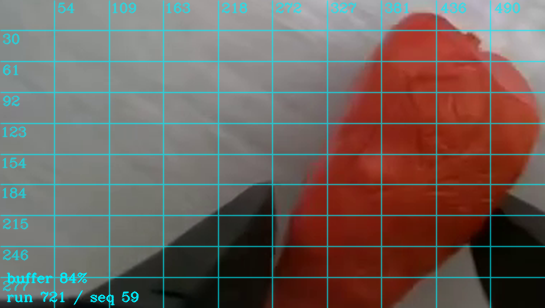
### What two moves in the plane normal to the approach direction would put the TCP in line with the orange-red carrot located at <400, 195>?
right 0.1 inches, up 0.6 inches

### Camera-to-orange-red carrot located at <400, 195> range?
about 3.2 inches

